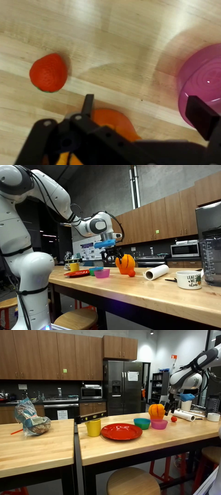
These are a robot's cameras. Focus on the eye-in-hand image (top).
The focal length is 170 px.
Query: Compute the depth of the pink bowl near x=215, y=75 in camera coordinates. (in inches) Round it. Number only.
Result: 9
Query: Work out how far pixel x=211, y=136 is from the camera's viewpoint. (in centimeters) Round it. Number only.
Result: 9
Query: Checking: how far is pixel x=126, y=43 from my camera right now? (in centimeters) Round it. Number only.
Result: 21
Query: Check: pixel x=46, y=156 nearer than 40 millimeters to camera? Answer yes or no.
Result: no
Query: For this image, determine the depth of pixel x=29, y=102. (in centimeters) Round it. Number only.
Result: 27
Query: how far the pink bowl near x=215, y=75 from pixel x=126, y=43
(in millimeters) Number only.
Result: 128
